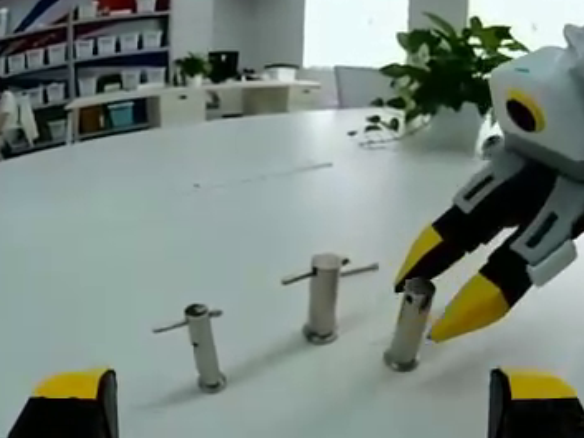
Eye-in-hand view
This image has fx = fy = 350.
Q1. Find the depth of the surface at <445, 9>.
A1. Along the camera's viewing axis, the surface at <445, 9> is 2329 mm out.

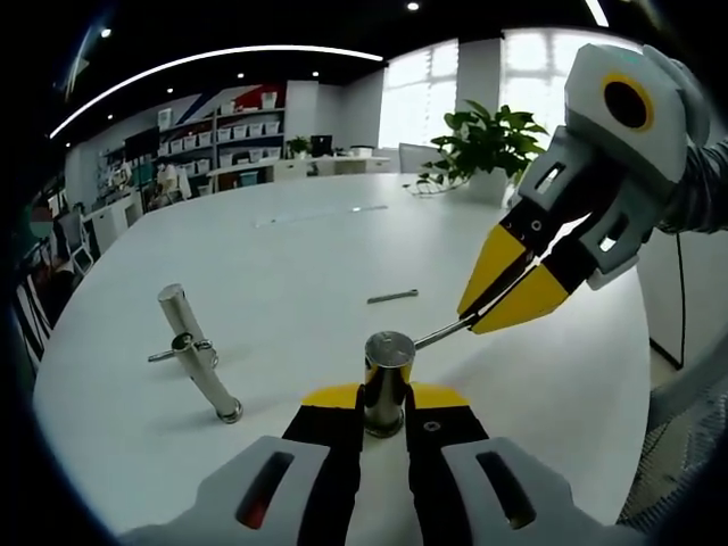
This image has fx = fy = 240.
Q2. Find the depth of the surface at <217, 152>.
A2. Along the camera's viewing axis, the surface at <217, 152> is 3527 mm out.

